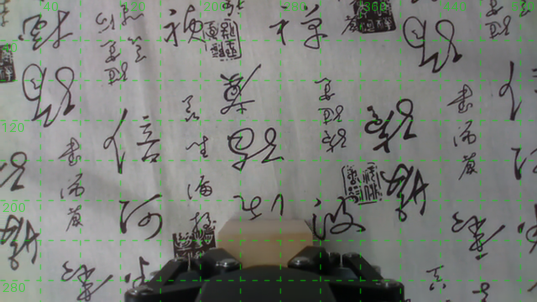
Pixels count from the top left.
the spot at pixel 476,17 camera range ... 0.30 metres
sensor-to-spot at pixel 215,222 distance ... 0.30 metres
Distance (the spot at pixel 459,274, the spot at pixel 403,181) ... 0.08 metres
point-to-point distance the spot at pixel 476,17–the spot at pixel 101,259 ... 0.35 metres
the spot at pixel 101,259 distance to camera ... 0.30 metres
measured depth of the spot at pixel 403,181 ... 0.30 metres
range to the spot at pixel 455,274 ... 0.29 metres
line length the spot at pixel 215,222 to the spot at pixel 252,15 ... 0.17 metres
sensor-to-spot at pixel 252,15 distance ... 0.30 metres
